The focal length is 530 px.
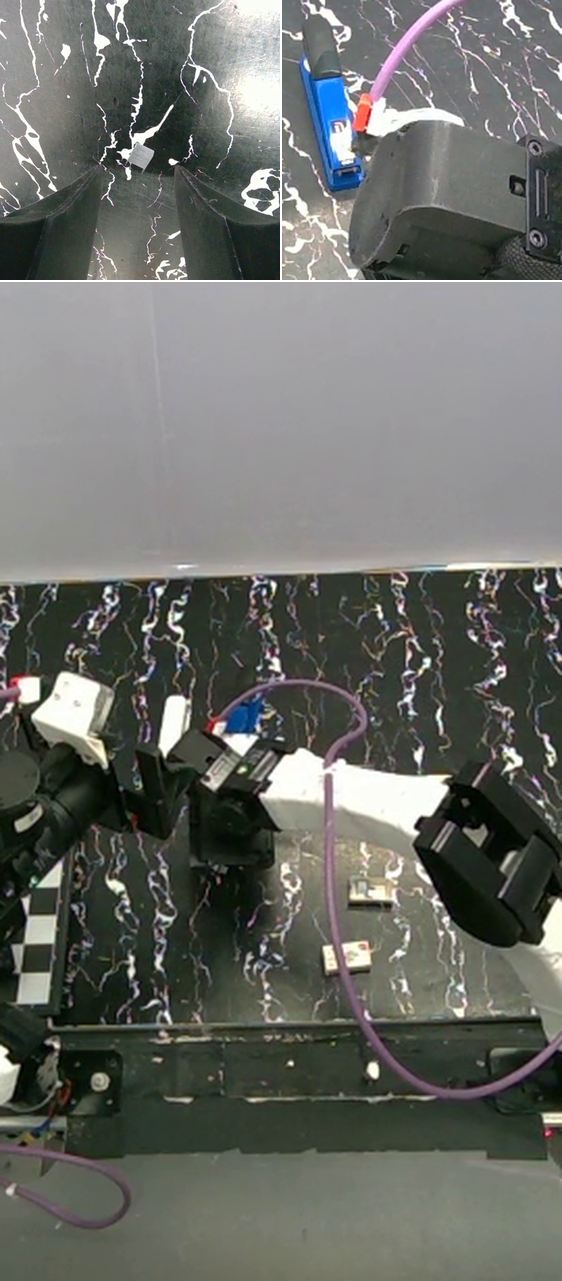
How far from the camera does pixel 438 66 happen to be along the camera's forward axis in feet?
1.774

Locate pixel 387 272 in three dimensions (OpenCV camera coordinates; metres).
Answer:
(-0.013, 0.052, 0.203)

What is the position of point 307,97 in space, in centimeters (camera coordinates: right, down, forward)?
(-10.6, -3.9, 48.9)

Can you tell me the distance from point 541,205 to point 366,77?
349mm

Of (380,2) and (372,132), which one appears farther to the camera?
(380,2)

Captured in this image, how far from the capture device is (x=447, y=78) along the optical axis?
0.533 meters

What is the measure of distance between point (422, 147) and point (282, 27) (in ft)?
1.303

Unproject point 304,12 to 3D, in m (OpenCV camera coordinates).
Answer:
(-0.123, -0.132, 0.555)

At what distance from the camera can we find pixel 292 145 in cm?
46.9

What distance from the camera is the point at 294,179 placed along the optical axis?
1.483ft

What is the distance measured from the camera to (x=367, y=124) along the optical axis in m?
0.322

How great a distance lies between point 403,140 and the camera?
7.78 inches

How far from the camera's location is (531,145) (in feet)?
0.676

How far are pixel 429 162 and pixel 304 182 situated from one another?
0.288m

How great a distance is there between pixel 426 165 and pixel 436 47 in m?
0.383

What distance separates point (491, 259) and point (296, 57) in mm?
374

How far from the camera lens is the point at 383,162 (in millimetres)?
211

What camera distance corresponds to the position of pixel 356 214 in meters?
0.222

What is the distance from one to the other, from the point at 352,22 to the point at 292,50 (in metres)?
0.072
